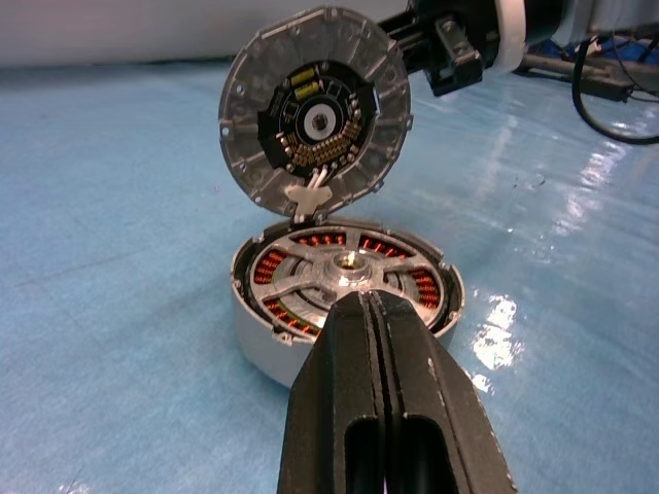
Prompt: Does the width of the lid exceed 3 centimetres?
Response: yes

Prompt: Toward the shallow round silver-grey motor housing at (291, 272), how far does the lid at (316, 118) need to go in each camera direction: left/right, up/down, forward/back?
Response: left 1.0 centimetres; down 6.5 centimetres; back 0.7 centimetres

